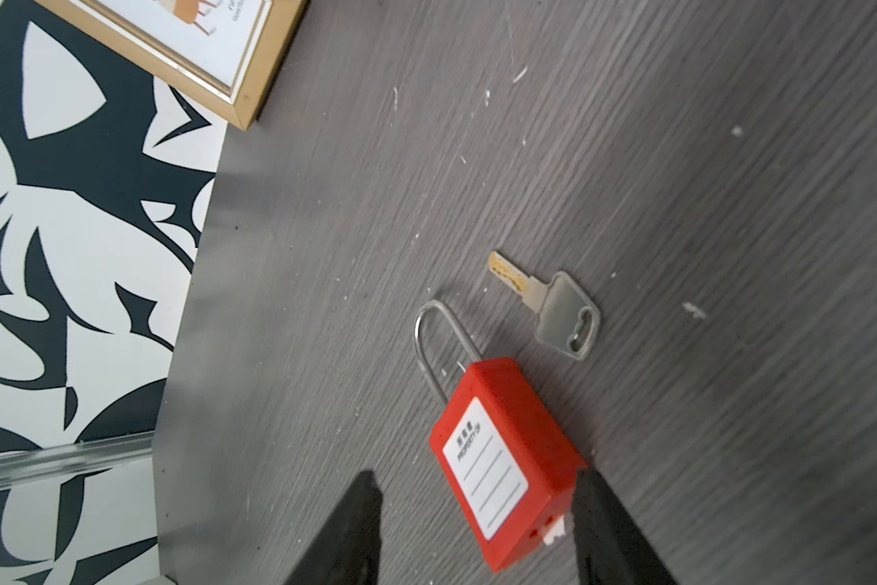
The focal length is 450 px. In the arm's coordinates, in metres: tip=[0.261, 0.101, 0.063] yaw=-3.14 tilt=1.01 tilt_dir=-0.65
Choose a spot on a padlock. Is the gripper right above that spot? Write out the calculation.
Padlock: at (505, 452)
Going straight down, the gripper lands at: (625, 433)
Error right in the image ≈ -0.027 m
Error up in the image ≈ -0.008 m
Image right, in the arm's axes = (cos(yaw), sin(yaw)) = (cos(-3.14), sin(-3.14)) = (-1.000, -0.002)
Image up, in the arm's axes = (-sin(yaw), cos(yaw)) = (0.002, -1.000)
Move = error right * image right + error up * image up = -0.027 * (-1.000, -0.002) + (-0.008) * (0.002, -1.000) = (0.027, 0.008) m
Goal = tip + move = (0.261, 0.101) + (0.027, 0.008) = (0.288, 0.109) m
Distance to move = sqrt(0.027^2 + 0.008^2) = 0.028 m
Lined up (within 0.02 m)? 0.028 >= 0.02, so no
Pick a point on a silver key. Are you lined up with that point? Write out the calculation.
Silver key: at (558, 301)
Going straight down, the gripper lands at: (625, 433)
Error right in the image ≈ -0.023 m
Error up in the image ≈ 0.034 m
Image right, in the arm's axes = (cos(yaw), sin(yaw)) = (cos(-3.14), sin(-3.14)) = (-1.000, -0.002)
Image up, in the arm's axes = (-sin(yaw), cos(yaw)) = (0.002, -1.000)
Move = error right * image right + error up * image up = -0.023 * (-1.000, -0.002) + 0.034 * (0.002, -1.000) = (0.023, -0.034) m
Goal = tip + move = (0.261, 0.101) + (0.023, -0.034) = (0.284, 0.067) m
Distance to move = sqrt(0.023^2 + (-0.034)^2) = 0.041 m
Lined up (within 0.02 m)? 0.041 >= 0.02, so no
